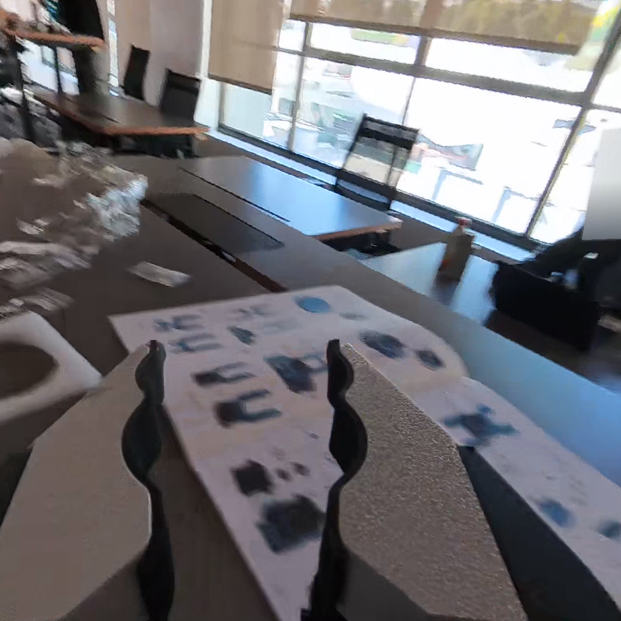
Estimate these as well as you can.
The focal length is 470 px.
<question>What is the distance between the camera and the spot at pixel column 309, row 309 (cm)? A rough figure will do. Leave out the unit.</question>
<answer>53</answer>
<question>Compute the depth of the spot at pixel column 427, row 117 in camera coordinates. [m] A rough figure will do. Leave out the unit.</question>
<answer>3.94</answer>
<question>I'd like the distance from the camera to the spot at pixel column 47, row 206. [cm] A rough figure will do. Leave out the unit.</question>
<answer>67</answer>
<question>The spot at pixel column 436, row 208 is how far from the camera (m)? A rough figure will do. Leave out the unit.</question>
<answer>3.98</answer>
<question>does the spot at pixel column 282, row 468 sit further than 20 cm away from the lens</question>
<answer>Yes</answer>
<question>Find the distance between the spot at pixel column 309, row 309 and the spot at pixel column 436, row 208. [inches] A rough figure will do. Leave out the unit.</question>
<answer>144</answer>
